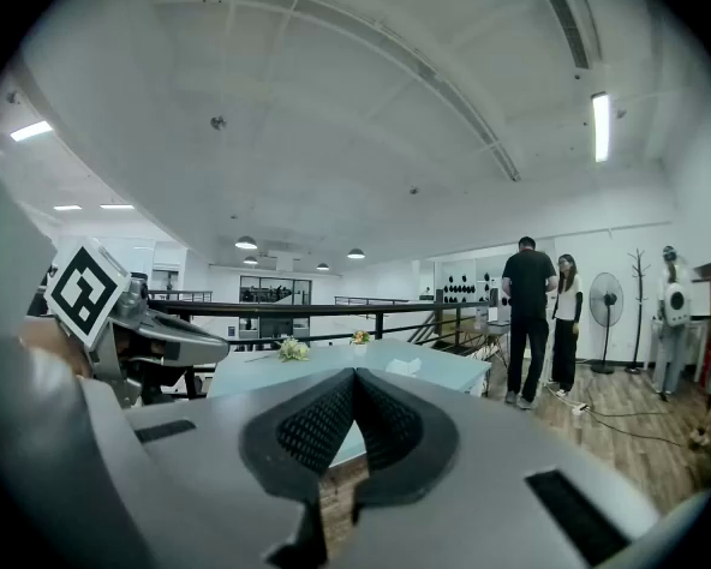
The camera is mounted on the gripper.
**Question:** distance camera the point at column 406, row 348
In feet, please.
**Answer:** 4

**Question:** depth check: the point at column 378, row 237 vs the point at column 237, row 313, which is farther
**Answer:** point at column 378, row 237

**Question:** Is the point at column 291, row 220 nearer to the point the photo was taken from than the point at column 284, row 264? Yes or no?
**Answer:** yes

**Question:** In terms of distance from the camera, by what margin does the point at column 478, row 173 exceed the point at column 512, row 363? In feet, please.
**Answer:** 5

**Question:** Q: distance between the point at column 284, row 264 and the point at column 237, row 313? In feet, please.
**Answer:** 20

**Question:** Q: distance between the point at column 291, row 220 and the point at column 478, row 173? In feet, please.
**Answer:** 16

